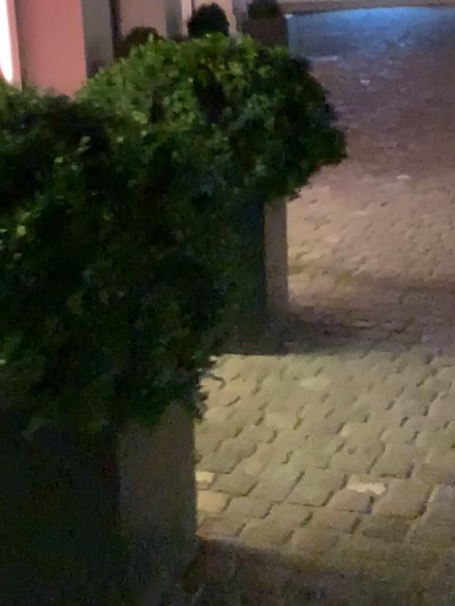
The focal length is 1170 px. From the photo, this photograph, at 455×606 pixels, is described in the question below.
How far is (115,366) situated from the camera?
1895 millimetres

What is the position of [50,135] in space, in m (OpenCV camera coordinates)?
(-0.31, -0.30, 2.05)

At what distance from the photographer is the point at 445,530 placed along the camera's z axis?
8.62 feet

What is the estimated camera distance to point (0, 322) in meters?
1.84

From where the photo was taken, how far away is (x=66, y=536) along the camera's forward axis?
6.80 ft

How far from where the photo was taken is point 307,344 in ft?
12.5

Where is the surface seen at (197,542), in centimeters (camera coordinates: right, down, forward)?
(-6, 52, 257)

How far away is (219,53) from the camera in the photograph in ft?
12.0

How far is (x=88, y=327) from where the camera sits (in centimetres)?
186

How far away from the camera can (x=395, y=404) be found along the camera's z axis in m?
3.33

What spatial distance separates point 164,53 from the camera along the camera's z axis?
3.58 m

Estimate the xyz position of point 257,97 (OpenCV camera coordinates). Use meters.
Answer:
(0.09, -0.62, 3.53)
